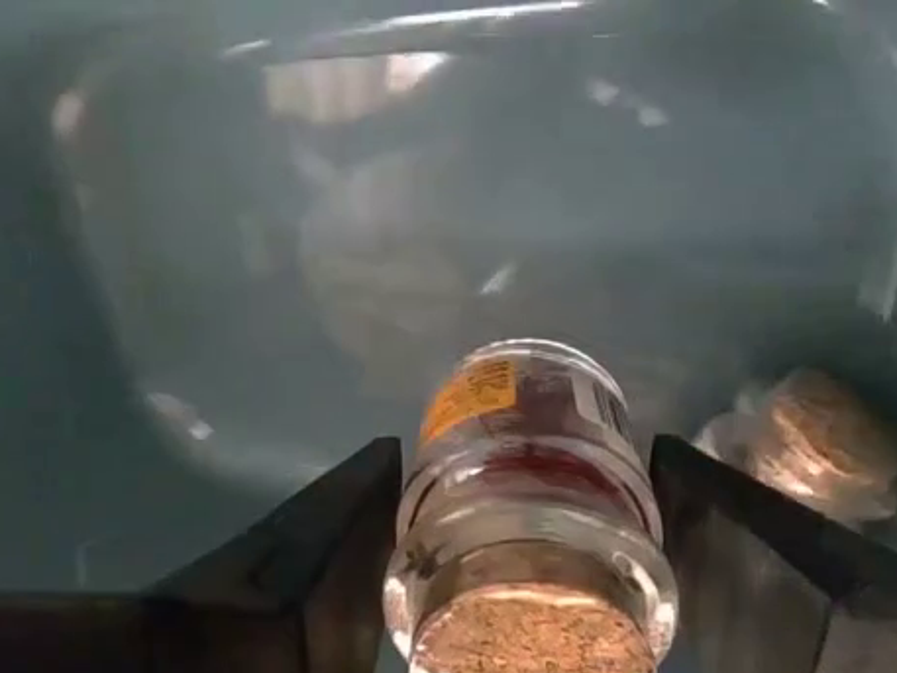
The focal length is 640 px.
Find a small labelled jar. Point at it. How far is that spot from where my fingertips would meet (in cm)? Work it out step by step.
Where the fingertips would meet: pixel (530, 470), depth ≈ 11.0 cm
Small labelled jar: pixel (530, 587), depth ≈ 6.7 cm
Forward = object depth - fingertip depth = 6.7 - 11.0 = -4.3 cm
Right of the fingertips ≈ -0.4 cm
Down from the fingertips ≈ 0.5 cm
Straight-line distance = √(forward² + right² + down²) = √((-4.3)² + (-0.4)² + 0.5²) = 4.3 cm
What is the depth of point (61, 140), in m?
0.197
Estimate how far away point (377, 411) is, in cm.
21.1
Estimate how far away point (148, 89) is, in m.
0.184
